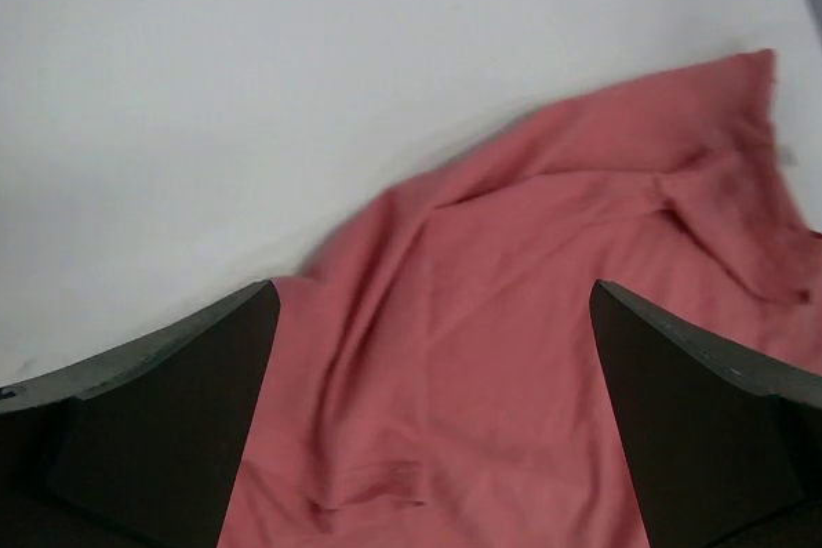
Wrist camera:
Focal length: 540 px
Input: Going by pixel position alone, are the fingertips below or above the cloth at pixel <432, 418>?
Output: above
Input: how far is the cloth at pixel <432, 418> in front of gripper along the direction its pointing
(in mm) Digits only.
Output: 41
